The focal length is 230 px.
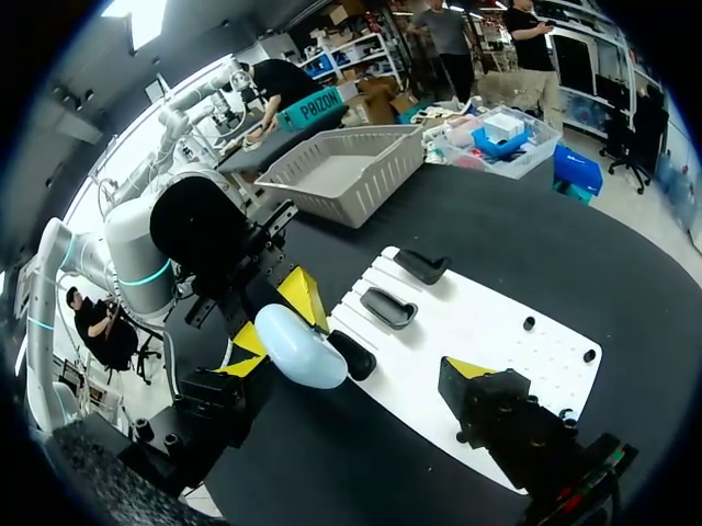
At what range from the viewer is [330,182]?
0.505m

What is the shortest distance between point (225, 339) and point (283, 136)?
128.6 centimetres

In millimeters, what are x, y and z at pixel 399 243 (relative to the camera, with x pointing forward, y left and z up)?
(313, -60, 43)

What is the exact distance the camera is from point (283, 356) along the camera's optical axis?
94 millimetres

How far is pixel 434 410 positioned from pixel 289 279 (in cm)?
16.7

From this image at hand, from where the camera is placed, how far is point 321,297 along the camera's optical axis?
1.018 feet

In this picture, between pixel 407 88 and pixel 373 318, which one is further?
pixel 407 88

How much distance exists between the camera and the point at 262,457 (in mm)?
199

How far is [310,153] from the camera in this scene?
1.869ft

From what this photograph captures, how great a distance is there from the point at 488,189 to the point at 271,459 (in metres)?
0.490

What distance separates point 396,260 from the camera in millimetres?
258

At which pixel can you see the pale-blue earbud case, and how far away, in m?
(294, 345), 0.096 m

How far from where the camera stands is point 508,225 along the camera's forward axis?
259 mm

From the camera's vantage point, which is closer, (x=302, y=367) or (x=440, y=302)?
(x=302, y=367)

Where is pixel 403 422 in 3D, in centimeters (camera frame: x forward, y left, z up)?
(18.2, -4.4, -13.8)

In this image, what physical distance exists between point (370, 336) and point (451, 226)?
7.32 inches

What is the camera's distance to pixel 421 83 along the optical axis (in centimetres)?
253.2

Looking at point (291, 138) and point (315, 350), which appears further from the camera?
point (291, 138)
